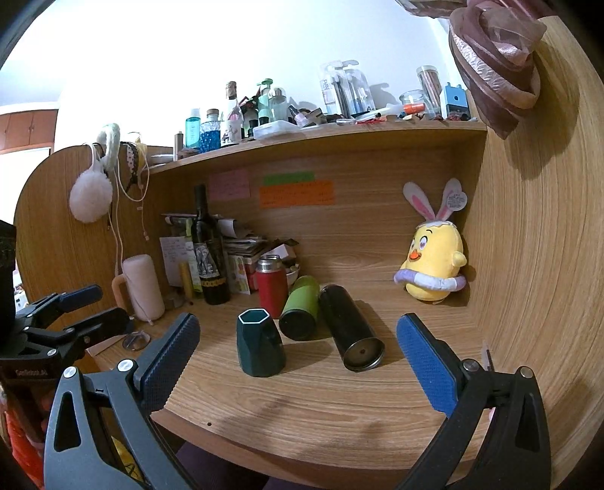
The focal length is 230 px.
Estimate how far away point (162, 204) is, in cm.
59.0
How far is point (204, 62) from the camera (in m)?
0.59
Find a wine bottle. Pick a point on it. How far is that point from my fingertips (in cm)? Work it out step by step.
Where the fingertips would meet: pixel (299, 314), depth ≈ 12.9 cm
Wine bottle: pixel (206, 235), depth ≈ 51.4 cm
Forward = object depth − fingertip depth = 51.4 − 12.9 = 38.5 cm
Right of the fingertips ≈ -21.3 cm
Down from the fingertips ≈ -7.1 cm
Straight-line distance = √(forward² + right² + down²) = √(38.5² + (-21.3)² + (-7.1)²) = 44.6 cm
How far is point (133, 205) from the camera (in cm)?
48.9
